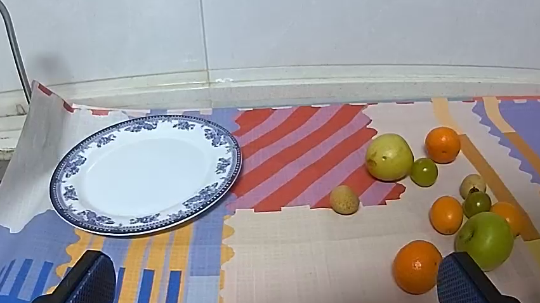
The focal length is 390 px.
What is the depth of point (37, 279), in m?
0.283
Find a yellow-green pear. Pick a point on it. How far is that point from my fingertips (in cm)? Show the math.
Where the fingertips would meet: at (275, 245), depth ≈ 13.1 cm
Yellow-green pear: at (389, 156), depth ≈ 37.6 cm
Ahead = object depth − fingertip depth = 37.6 − 13.1 = 24.5 cm
Right of the fingertips ≈ 11.2 cm
Down from the fingertips ≈ -2.2 cm
Total distance = √(ahead² + right² + down²) = √(24.5² + 11.2² + (-2.2)²) = 27.0 cm
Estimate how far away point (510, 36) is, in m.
0.492
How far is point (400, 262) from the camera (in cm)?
27.1
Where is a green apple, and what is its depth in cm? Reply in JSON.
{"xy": [485, 240], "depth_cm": 26.9}
